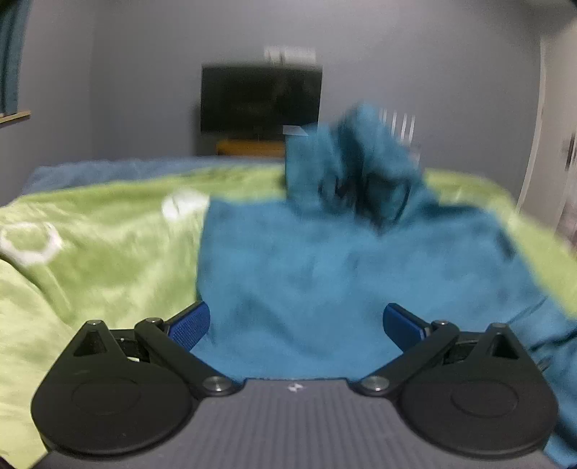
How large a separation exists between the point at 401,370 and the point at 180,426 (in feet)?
0.19

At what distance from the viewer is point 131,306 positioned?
25.9cm

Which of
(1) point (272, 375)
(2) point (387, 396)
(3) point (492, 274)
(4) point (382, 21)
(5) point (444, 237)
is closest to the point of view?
(2) point (387, 396)

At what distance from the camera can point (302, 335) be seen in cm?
27.0

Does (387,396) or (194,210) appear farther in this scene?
(194,210)

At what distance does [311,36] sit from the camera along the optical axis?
1.43 meters

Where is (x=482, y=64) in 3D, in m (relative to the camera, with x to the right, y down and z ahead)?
(1.533, -1.424, 1.402)

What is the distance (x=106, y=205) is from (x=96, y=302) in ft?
0.73

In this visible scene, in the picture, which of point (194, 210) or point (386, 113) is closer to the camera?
point (194, 210)

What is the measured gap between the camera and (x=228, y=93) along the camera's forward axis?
4.889ft

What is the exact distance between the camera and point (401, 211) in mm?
478

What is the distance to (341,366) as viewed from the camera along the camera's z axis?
24.5 cm

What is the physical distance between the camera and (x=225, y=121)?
1.58m

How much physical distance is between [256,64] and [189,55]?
1.744 ft

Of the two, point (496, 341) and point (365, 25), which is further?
point (365, 25)

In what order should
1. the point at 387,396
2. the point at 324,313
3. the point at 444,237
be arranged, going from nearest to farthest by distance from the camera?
the point at 387,396, the point at 324,313, the point at 444,237

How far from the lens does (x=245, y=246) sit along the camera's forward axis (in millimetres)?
377

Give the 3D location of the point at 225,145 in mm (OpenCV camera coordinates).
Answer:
(-403, -566, 1497)

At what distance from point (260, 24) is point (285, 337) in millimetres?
1941

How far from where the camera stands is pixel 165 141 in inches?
67.89

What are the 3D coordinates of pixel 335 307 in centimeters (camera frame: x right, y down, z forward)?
(5.0, 8.0, 31.1)

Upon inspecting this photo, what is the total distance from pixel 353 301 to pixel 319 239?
0.14 metres

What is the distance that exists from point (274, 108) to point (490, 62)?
73.67 inches
